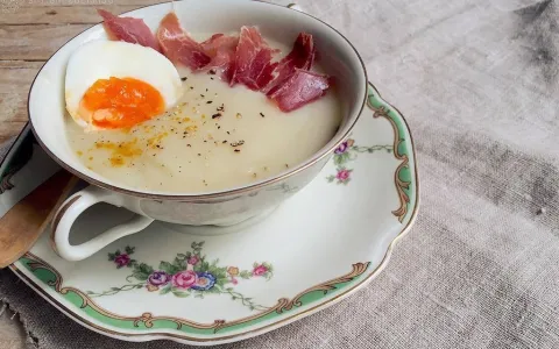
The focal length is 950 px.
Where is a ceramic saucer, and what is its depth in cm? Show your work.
Pixel: (249, 254)
Opposite edges: (61, 310), (417, 191)
Apparent size = √((417 − 61)² + (310 − 191)²) = 375 px
True size ≈ 13.3 cm
Depth = focal length × true size / apparent size = 950 × 13.3 / 375 = 33.7 cm
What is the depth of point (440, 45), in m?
0.476
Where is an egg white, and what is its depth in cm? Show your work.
Pixel: (118, 68)
Opposite edges: (65, 76), (176, 69)
Apparent size = √((176 − 65)² + (76 − 69)²) = 111 px
True size ≈ 4.5 cm
Depth = focal length × true size / apparent size = 950 × 4.5 / 111 = 38.5 cm
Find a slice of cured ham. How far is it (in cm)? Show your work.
Pixel: (253, 61)
Opposite edges: (250, 27), (254, 90)
Apparent size = √((254 − 250)² + (90 − 27)²) = 63 px
True size ≈ 2.6 cm
Depth = focal length × true size / apparent size = 950 × 2.6 / 63 = 39.2 cm
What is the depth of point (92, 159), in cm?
35.0
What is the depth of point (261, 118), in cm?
36.4
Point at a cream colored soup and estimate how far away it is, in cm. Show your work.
Pixel: (209, 139)
Opposite edges: (80, 157), (339, 120)
Apparent size = √((339 − 80)² + (157 − 120)²) = 262 px
True size ≈ 9.8 cm
Depth = focal length × true size / apparent size = 950 × 9.8 / 262 = 35.5 cm
